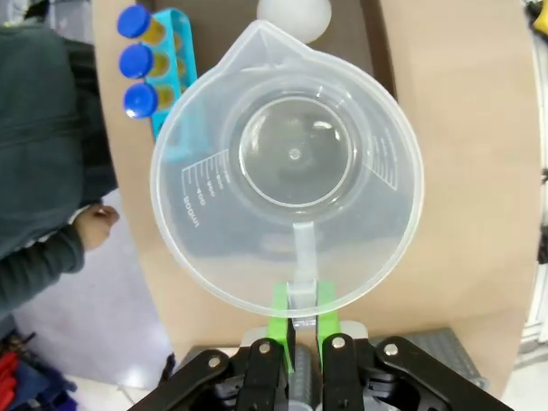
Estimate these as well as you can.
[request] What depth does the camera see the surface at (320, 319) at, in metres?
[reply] Roughly 0.120 metres from the viewpoint.
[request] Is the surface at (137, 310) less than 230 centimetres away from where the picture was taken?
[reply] yep
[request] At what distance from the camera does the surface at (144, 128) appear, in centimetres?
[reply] Its depth is about 40.7 centimetres.
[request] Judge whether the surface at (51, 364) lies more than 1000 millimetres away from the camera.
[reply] yep
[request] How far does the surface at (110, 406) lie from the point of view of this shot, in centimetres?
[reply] About 205.0 centimetres.
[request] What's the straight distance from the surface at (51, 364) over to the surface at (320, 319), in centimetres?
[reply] Approximately 295.8 centimetres.
